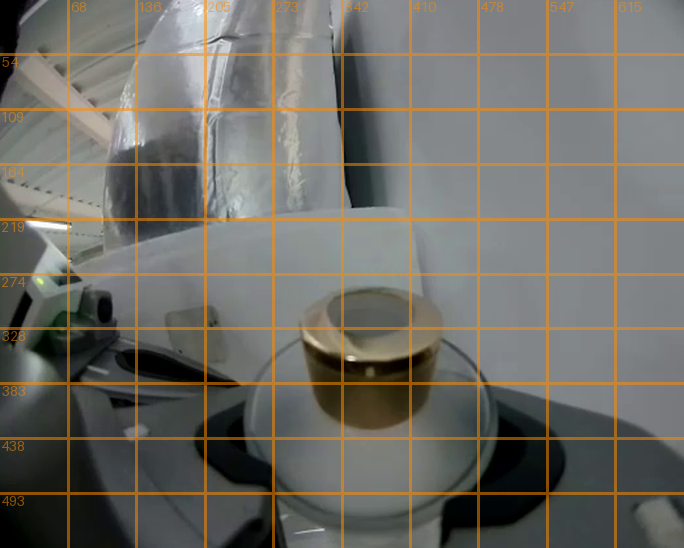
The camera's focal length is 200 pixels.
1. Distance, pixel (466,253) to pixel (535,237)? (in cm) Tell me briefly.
roughly 6.6 centimeters
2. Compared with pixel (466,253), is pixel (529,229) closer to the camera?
yes
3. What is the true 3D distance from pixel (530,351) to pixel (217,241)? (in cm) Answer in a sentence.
It's about 28.2 centimeters.
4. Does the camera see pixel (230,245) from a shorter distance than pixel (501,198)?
no
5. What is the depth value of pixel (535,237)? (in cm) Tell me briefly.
Maybe 9.6 centimeters.
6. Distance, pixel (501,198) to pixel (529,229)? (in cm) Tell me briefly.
Estimated: 3.3 centimeters.
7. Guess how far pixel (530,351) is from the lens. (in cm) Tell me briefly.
10.4 centimeters or so.
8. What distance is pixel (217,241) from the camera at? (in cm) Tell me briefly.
17.2 centimeters, roughly.
